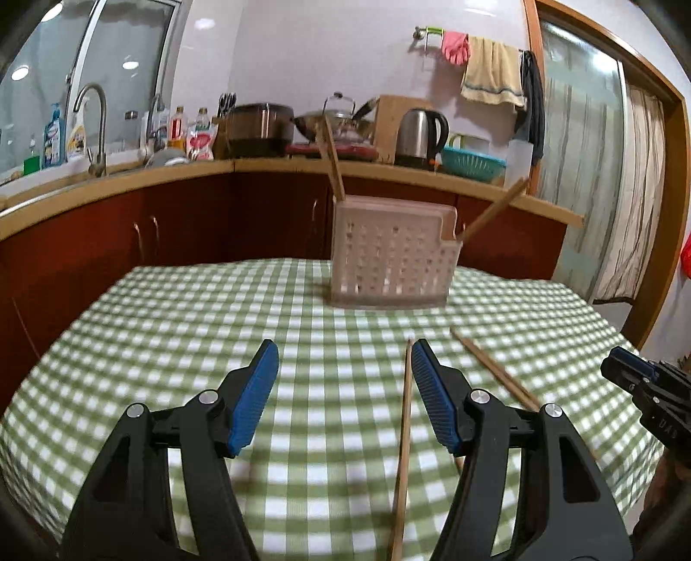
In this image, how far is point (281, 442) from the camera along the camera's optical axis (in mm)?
176

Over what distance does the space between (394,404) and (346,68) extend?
55.55 inches

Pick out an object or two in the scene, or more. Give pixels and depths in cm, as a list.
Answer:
- checked tablecloth (215, 328): 29.7 cm

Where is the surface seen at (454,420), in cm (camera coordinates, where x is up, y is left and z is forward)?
(-4.3, -3.3, 6.7)

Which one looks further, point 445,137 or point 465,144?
point 465,144

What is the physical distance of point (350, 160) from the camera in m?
0.827

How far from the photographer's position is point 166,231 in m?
0.588

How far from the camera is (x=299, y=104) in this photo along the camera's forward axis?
1.161 metres

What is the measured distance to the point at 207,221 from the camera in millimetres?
745

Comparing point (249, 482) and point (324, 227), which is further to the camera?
point (324, 227)

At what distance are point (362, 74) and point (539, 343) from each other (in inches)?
51.87

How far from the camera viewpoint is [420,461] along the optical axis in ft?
0.547

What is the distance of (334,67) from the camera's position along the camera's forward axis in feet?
3.392

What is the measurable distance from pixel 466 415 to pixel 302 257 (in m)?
0.819

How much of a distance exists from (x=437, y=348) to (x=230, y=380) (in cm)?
26.8

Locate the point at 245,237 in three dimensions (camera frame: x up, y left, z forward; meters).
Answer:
(0.149, 0.357, 0.898)

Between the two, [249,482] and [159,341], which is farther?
[159,341]

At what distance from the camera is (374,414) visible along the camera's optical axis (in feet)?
0.695
